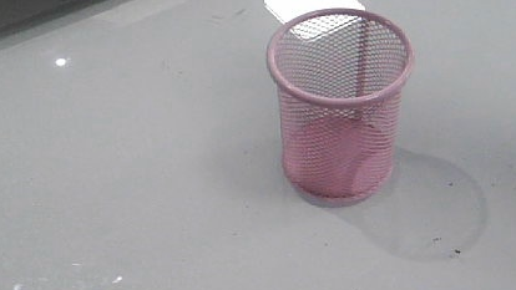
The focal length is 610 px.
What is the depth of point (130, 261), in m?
0.394
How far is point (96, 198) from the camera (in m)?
0.425
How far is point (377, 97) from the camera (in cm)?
34.0
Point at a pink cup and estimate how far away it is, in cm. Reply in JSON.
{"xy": [340, 107], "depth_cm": 34.2}
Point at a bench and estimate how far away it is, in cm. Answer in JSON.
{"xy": [121, 214], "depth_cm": 41.6}
